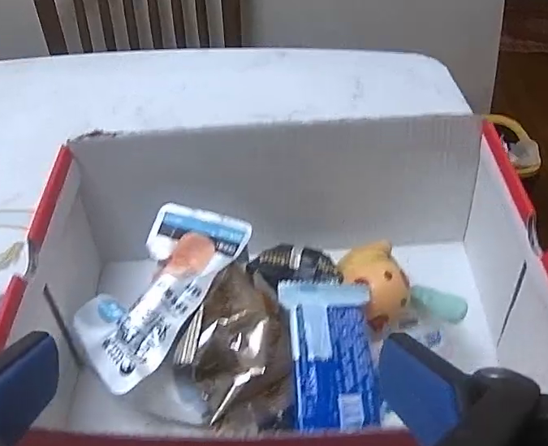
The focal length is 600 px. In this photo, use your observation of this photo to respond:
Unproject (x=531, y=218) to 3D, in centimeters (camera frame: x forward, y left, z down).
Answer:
(30.6, -13.9, -0.2)

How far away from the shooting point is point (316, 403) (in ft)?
0.926

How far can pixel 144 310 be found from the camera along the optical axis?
32.8 centimetres

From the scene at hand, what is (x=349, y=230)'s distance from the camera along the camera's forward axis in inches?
16.87

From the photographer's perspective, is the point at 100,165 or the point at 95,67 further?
the point at 95,67

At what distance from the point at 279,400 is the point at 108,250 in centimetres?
19.1

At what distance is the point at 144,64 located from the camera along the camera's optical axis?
2.245 feet

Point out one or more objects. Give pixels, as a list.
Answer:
- crinkled clear wrapper (239, 352)

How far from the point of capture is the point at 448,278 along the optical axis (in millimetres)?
415

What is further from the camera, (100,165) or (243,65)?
(243,65)

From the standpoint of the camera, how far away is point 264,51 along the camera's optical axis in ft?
2.262

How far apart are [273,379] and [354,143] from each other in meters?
0.160

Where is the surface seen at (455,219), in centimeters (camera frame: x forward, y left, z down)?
(42.3, -13.1, -0.2)

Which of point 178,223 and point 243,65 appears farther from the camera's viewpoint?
point 243,65

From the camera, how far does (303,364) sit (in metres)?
0.292

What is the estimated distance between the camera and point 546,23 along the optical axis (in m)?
2.452

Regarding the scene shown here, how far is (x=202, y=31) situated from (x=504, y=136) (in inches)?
29.25

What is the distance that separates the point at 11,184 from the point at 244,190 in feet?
0.830
